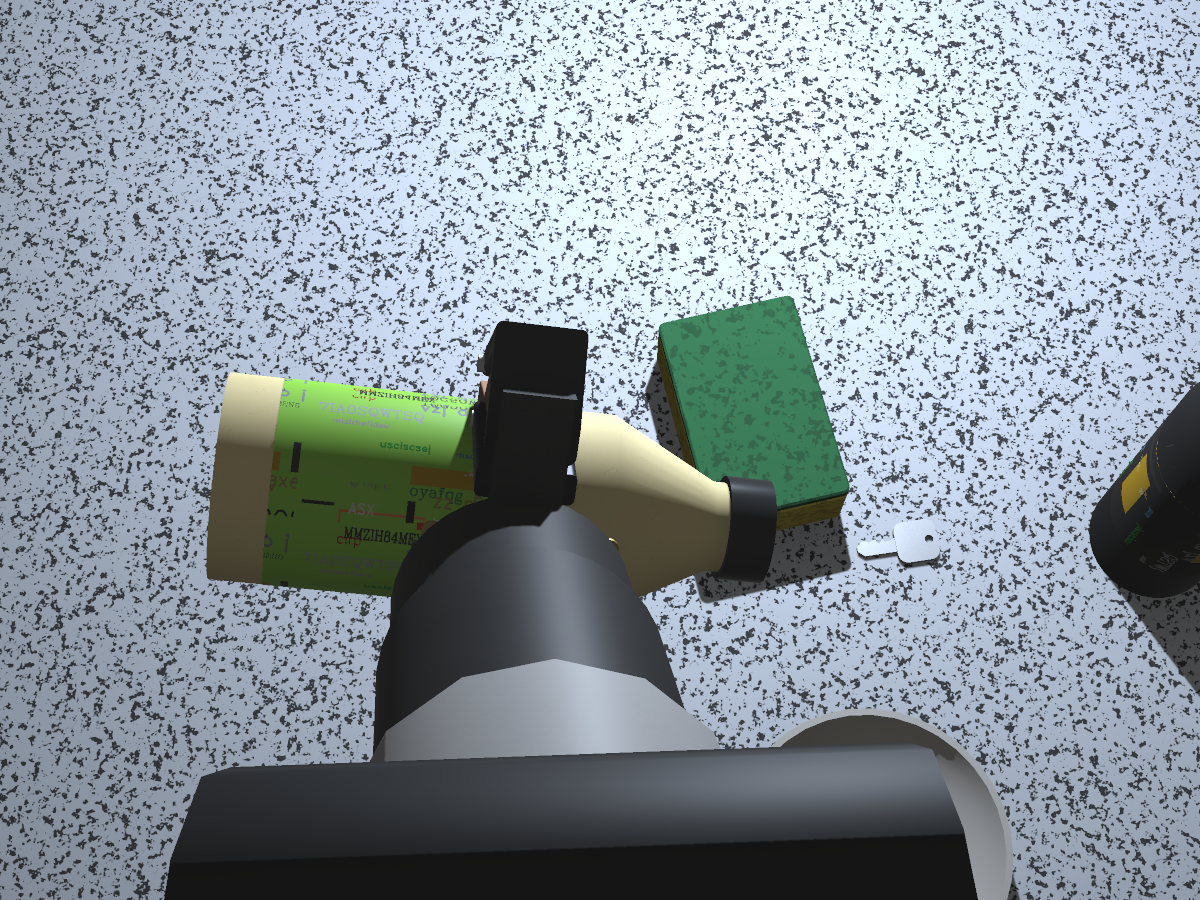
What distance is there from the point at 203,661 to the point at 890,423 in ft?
1.147

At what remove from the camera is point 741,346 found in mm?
868

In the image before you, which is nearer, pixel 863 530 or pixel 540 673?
pixel 540 673

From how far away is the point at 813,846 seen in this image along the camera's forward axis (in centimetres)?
24.3

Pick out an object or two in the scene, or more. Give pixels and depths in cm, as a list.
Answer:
- bottle [409,465]: 49.0 cm

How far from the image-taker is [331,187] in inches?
37.08

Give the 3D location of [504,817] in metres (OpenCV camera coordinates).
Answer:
(-0.013, 0.051, 0.251)

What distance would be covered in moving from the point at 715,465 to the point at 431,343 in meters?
0.164

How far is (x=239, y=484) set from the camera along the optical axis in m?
0.482

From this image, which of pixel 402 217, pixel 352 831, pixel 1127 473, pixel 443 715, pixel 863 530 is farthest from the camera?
pixel 402 217

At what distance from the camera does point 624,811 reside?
252 mm

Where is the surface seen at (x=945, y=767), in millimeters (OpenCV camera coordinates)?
(156, 143, 824)

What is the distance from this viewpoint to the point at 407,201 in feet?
3.080

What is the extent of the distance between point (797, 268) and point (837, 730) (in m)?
0.240

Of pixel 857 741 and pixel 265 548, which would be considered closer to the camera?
pixel 265 548

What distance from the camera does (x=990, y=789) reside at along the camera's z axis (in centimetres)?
81.1

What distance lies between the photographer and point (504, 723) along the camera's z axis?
1.000 ft

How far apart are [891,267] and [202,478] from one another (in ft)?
1.178
